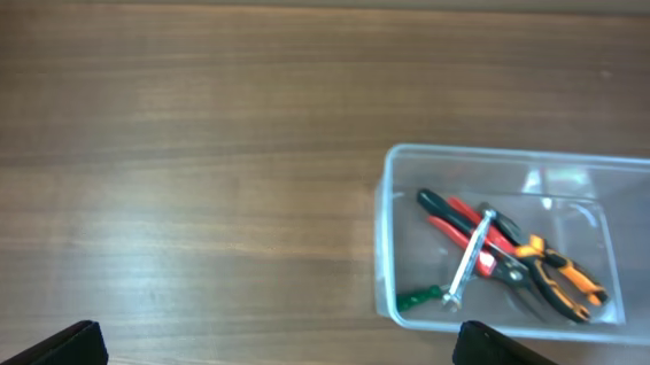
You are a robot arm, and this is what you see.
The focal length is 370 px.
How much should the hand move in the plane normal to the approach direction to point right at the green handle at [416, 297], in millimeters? Right: 150 millimeters / down: 206 millimeters
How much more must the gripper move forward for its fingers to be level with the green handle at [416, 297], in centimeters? About 26.4 centimeters
